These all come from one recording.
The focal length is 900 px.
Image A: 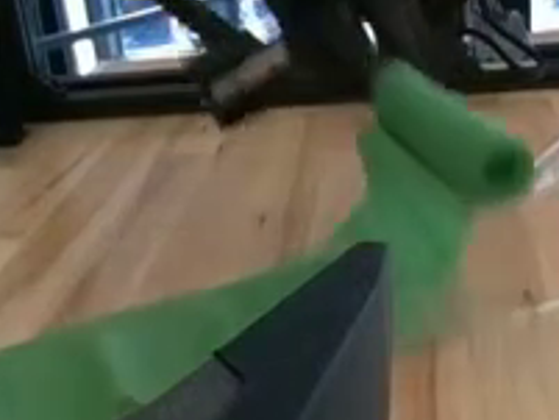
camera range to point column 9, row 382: 17.5 inches
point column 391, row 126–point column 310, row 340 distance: 14.7 inches
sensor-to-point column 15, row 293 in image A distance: 20.9 inches
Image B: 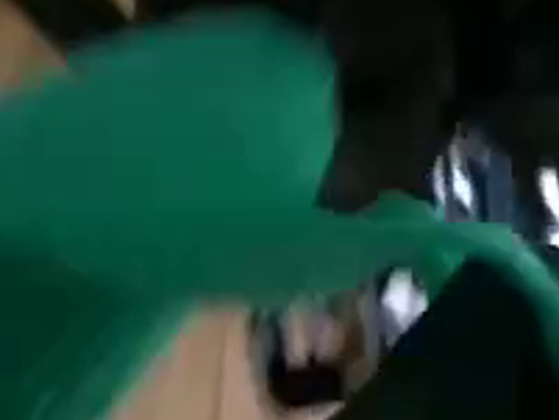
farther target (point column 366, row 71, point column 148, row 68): point column 366, row 71
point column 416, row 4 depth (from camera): 7.6 inches
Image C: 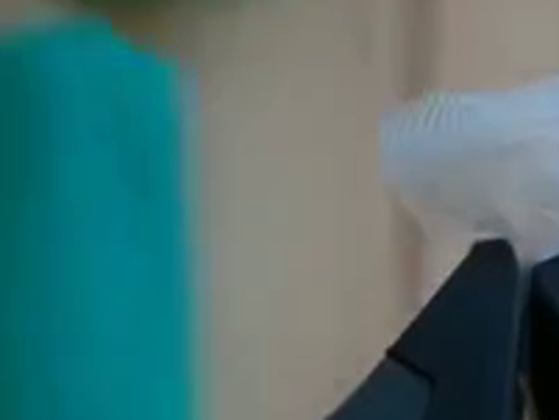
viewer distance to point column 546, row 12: 9.6 inches
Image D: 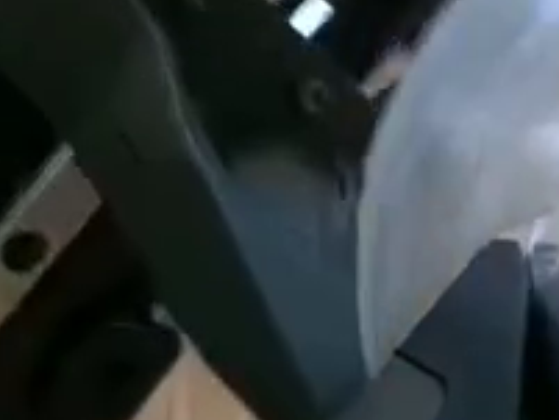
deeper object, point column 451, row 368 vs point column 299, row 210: point column 299, row 210
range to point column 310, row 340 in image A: 3.2 inches
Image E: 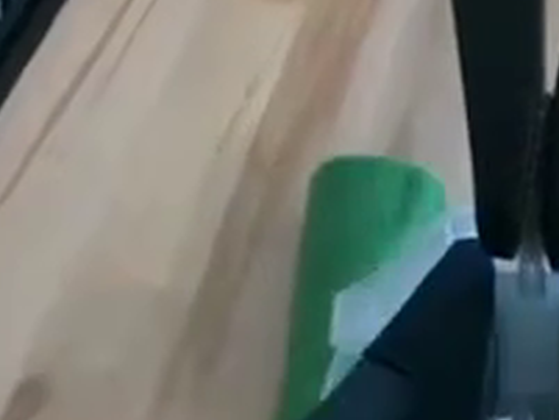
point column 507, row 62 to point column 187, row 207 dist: 10.8 inches
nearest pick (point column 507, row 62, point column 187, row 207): point column 507, row 62
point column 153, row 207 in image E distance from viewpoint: 13.9 inches
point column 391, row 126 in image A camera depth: 17.6 inches
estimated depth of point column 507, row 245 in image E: 3.8 inches
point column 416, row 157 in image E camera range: 14.5 inches
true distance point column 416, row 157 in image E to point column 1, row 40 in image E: 6.9 inches
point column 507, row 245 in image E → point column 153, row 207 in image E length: 10.4 inches
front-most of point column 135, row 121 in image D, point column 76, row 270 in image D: point column 135, row 121 in image D
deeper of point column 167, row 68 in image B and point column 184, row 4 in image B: point column 184, row 4 in image B
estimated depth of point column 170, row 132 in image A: 29.1 inches
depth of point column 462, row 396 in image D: 2.7 inches
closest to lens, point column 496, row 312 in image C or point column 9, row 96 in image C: point column 496, row 312 in image C
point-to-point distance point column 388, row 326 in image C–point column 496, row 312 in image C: 5.4 inches
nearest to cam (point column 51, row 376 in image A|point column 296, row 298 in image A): point column 296, row 298 in image A
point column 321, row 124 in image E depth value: 14.8 inches
